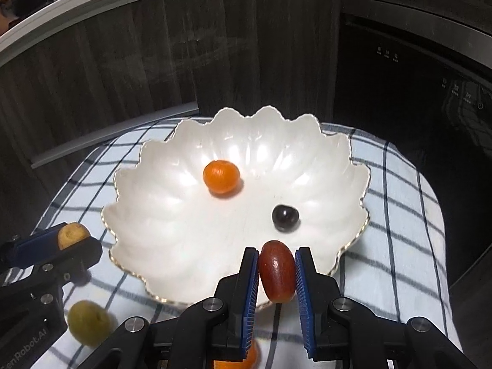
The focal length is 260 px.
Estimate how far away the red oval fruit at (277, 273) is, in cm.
12.0
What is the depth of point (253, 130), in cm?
36.3
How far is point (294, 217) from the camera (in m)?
0.27
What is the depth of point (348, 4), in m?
0.52
